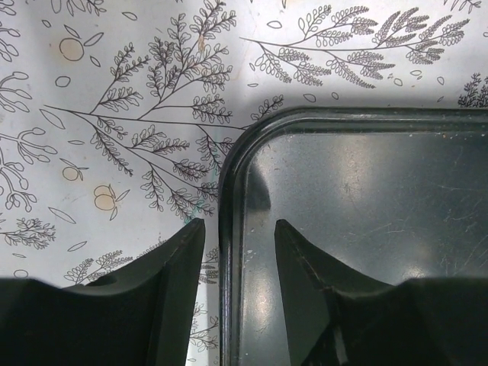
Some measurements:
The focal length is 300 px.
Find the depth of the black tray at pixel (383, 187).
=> around 16.8 cm
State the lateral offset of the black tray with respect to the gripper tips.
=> 8.2 cm to the right
